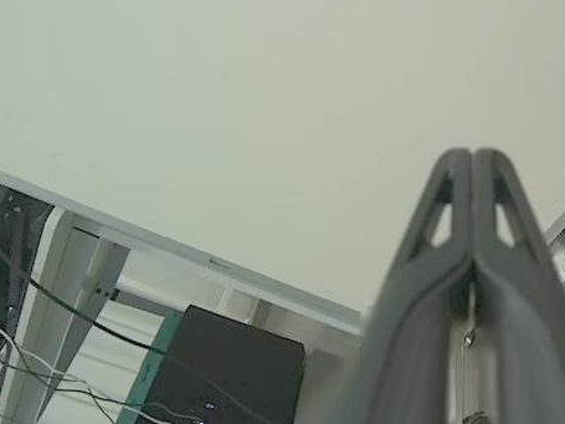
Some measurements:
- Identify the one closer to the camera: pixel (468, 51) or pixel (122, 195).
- pixel (468, 51)
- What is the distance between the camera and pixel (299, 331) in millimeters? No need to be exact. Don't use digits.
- two thousand seven hundred twenty-eight millimetres
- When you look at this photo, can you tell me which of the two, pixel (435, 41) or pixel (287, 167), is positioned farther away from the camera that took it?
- pixel (287, 167)
